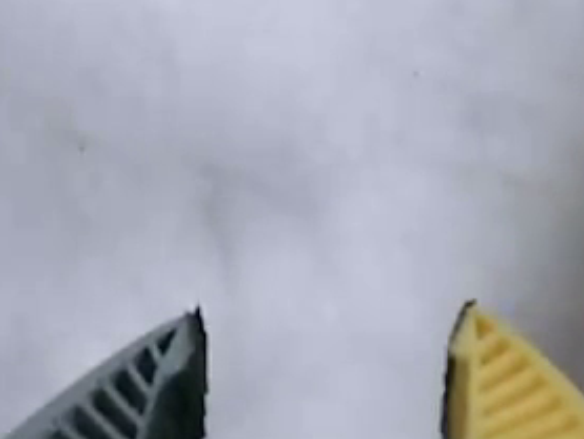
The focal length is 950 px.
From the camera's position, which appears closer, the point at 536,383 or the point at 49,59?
the point at 536,383

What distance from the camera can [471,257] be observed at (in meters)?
0.153

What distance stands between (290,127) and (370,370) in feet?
0.136

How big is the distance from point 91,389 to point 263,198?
5.1 cm

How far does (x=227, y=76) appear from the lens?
0.149 m

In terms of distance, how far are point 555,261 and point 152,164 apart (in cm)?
6.6

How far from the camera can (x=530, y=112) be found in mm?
151

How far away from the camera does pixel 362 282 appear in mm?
153

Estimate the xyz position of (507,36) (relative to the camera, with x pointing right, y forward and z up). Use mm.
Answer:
(34, 150, 29)

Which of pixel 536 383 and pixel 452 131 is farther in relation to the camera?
pixel 452 131

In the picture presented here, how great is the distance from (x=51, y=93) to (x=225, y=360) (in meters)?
0.051

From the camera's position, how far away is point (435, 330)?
15.4 centimetres

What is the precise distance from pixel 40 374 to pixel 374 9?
7.9 cm

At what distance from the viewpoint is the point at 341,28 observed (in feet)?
0.489

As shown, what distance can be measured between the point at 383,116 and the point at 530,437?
6.3cm

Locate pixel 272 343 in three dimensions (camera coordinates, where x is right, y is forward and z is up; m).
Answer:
(-0.003, 0.153, -0.020)

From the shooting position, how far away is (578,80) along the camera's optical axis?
0.151 m

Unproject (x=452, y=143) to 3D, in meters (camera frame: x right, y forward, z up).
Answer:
(0.026, 0.151, 0.012)

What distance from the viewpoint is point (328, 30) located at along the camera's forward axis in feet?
0.489

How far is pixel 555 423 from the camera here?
105 mm
